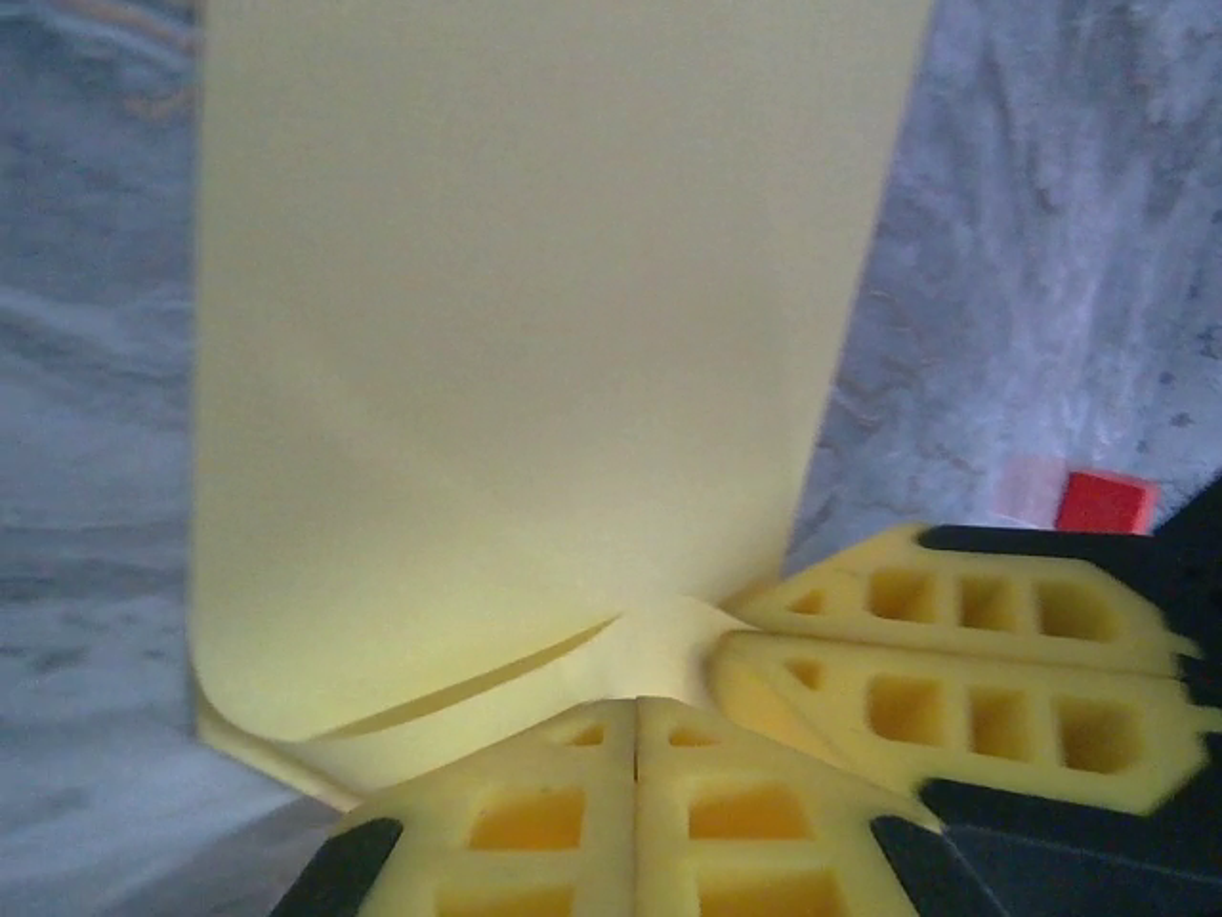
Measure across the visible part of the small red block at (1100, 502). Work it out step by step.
Real size ≈ 4.0 cm
Opposite edges: (1063, 501), (1156, 504)
Size in the image = √((1156 − 1063)² + (504 − 501)²) = 93 px
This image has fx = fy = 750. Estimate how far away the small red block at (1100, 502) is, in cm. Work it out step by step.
Distance from the camera = focal length × real size ÷ size in the image = 750 × 4.0 ÷ 93 = 32.3 cm
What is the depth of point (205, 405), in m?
0.057
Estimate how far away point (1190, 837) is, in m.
0.085
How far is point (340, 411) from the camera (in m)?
0.065
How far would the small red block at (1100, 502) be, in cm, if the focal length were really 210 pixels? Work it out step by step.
Distance from the camera = focal length × real size ÷ size in the image = 210 × 4.0 ÷ 93 = 9.0 cm
